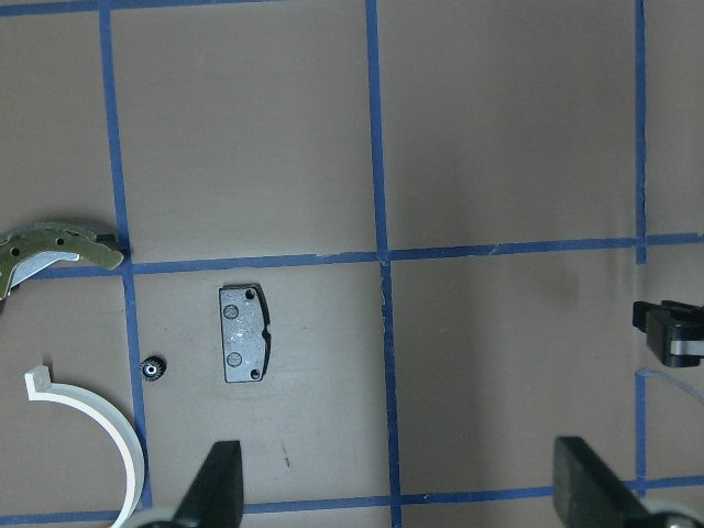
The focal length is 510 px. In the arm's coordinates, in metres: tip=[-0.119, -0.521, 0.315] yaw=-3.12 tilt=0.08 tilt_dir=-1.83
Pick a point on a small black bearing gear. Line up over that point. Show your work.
Small black bearing gear: at (152, 367)
Going straight down, the gripper lands at: (363, 314)
Gap right in the image: about -0.200 m
Gap up in the image: about -0.044 m
Image right, in the arm's axes = (cos(yaw), sin(yaw)) = (cos(-3.12), sin(-3.12)) = (-1.000, -0.022)
Image up, in the arm's axes = (-sin(yaw), cos(yaw)) = (0.022, -1.000)
Move = gap right * image right + gap up * image up = -0.200 * (-1.000, -0.022) + (-0.044) * (0.022, -1.000) = (0.199, 0.048) m
Target = tip + move = (-0.119, -0.521) + (0.199, 0.048) = (0.080, -0.473) m
Length of the move = sqrt(0.199^2 + 0.048^2) = 0.205 m
Lined up before moving (within 0.02 m)? 0.205 >= 0.02, so no
